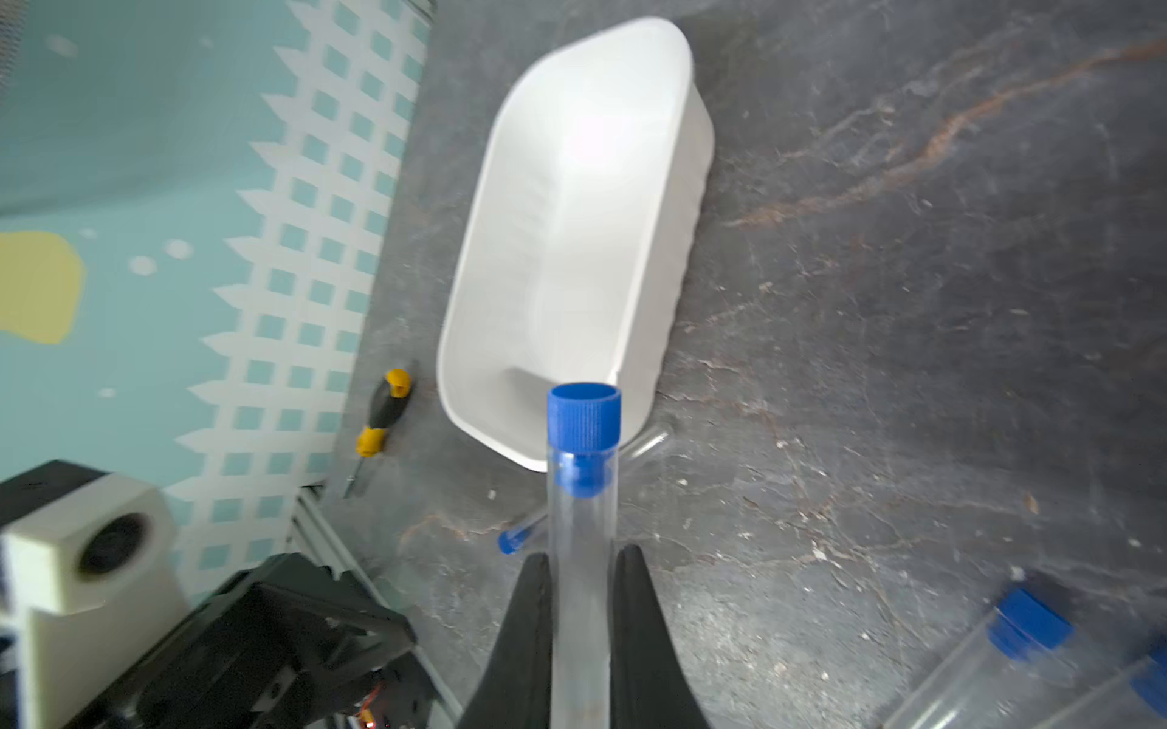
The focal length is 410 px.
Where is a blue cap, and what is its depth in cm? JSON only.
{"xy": [1027, 626], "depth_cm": 14.7}
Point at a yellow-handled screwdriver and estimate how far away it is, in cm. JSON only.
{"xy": [391, 398], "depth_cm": 44.3}
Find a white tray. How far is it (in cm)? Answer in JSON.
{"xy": [577, 244], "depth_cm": 32.4}
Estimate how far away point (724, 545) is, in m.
0.221
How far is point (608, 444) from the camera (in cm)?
9.2
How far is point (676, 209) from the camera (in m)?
0.222
